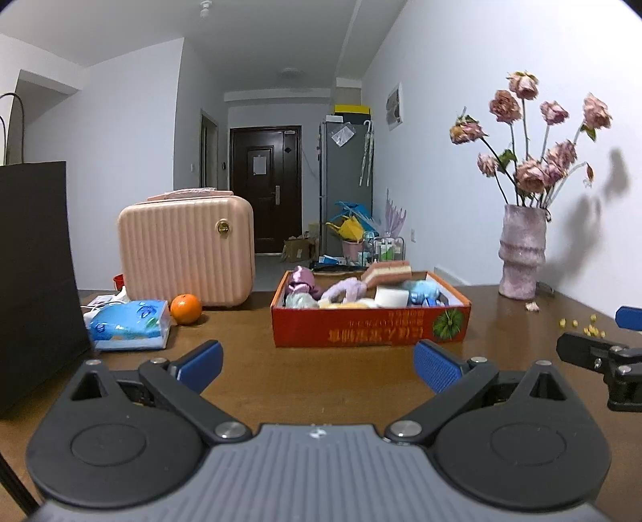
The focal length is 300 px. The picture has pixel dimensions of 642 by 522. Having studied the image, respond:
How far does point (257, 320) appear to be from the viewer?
57.7 centimetres

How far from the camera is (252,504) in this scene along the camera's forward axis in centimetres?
3.7

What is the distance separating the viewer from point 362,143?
302.8 cm

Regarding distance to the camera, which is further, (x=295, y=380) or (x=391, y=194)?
(x=391, y=194)

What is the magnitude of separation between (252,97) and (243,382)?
188.35 inches

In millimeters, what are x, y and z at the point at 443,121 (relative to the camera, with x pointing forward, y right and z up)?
(1436, 694, 825)

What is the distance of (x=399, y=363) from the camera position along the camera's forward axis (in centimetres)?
42.1

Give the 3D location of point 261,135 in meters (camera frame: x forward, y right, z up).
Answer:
(4.545, -0.961, 2.199)

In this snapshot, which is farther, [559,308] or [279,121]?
[279,121]

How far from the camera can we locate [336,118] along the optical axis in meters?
2.955

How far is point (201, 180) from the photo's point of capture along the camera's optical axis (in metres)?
3.498

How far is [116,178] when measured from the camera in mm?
2433

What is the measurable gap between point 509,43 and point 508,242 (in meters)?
0.839

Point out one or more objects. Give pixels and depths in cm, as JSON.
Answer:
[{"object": "wooden table", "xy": [249, 361], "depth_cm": 42.8}, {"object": "layered sponge", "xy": [387, 273], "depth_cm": 52.0}, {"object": "orange", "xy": [185, 308], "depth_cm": 53.3}, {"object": "tissue pack", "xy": [129, 324], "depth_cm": 41.7}, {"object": "white block", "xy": [391, 298], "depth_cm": 51.8}]

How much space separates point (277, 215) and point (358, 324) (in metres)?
4.605

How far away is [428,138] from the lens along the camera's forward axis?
165.6 centimetres

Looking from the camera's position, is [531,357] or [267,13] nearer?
[531,357]

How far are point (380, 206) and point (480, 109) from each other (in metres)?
1.783
